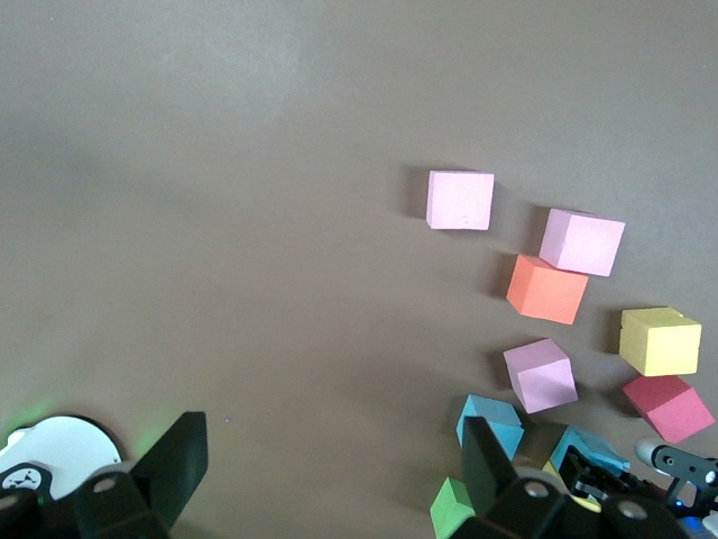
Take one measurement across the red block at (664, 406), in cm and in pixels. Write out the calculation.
Actual span ≈ 6.4 cm
Endpoints: (647, 420), (691, 387)
Span in the image = √((691 - 647)² + (420 - 387)²) = 55 px
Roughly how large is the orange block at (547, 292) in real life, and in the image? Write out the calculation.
Actual span ≈ 8.0 cm
Endpoints: (512, 279), (579, 304)
Span in the image = √((579 - 512)² + (304 - 279)²) = 72 px
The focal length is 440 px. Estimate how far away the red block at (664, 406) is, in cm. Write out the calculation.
Depth = focal length × actual span / span in the image = 440 × 6.4 / 55 = 51.2 cm
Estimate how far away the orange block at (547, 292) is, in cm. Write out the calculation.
Depth = focal length × actual span / span in the image = 440 × 8.0 / 72 = 48.9 cm
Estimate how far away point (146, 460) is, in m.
0.12
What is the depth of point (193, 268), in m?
0.56
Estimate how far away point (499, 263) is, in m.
0.55
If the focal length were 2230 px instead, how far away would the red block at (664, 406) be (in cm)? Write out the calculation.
Depth = focal length × actual span / span in the image = 2230 × 6.4 / 55 = 259.5 cm
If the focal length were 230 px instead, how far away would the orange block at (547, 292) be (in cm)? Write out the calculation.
Depth = focal length × actual span / span in the image = 230 × 8.0 / 72 = 25.6 cm
